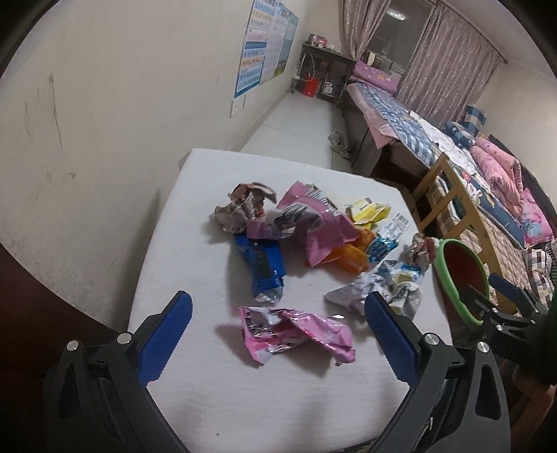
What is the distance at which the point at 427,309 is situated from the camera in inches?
12.43

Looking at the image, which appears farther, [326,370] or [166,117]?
[166,117]

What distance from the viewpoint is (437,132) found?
56.53 inches

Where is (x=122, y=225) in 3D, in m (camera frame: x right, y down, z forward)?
(-0.386, -0.023, 0.425)

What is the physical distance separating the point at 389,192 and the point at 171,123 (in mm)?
623

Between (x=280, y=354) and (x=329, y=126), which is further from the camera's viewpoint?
(x=329, y=126)

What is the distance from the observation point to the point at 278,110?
5.894 ft

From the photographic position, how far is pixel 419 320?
300mm

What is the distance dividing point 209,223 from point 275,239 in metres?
0.111

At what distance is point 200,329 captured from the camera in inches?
9.00

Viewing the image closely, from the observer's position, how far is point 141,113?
34.7 centimetres

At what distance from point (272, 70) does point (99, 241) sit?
1.514m

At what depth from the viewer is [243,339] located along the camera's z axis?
215 millimetres

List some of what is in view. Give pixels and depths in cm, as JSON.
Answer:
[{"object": "pink wrapper", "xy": [296, 331], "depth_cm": 23.4}, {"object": "blue packet", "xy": [263, 263], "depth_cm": 24.4}]

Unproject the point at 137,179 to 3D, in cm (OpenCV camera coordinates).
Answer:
(-35.1, -13.6, 43.3)

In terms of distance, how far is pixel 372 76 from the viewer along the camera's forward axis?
186.5cm

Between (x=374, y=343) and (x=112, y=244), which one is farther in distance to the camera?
(x=112, y=244)

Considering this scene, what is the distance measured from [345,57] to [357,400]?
3.141 meters
